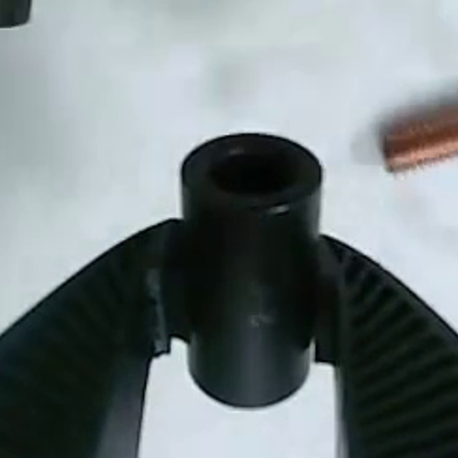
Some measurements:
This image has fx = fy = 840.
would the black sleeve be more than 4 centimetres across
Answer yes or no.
no
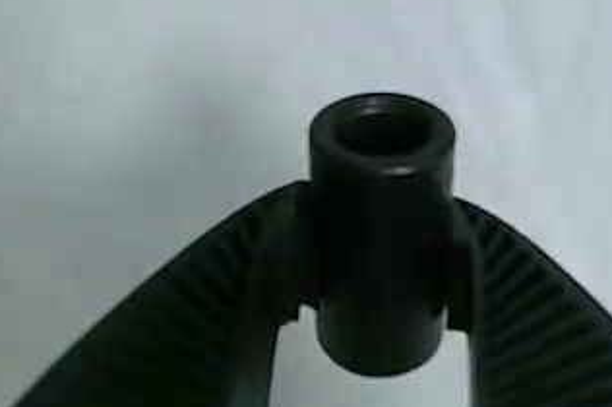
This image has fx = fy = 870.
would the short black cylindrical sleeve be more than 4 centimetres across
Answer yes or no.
no
